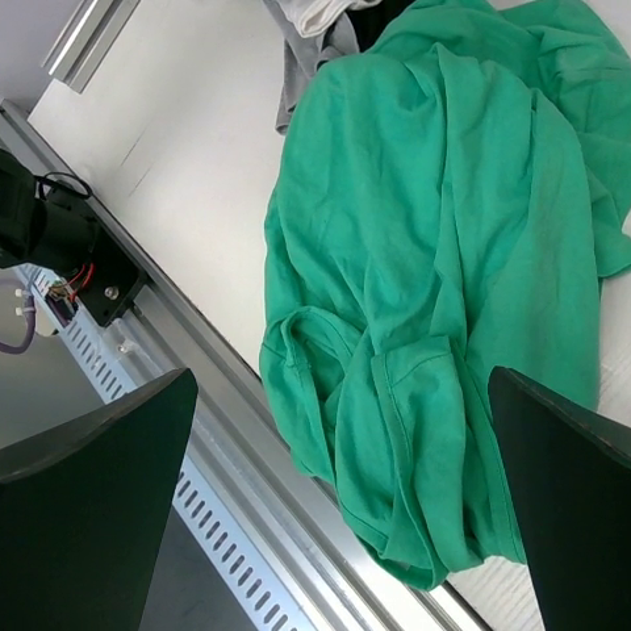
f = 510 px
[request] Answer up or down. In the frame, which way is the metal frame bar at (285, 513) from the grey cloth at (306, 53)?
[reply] Down
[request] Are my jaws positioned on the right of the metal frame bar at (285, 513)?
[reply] Yes
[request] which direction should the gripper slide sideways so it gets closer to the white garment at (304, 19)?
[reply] Left
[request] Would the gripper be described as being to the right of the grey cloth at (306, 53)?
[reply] Yes
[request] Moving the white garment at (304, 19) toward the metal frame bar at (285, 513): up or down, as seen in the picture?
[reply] Down
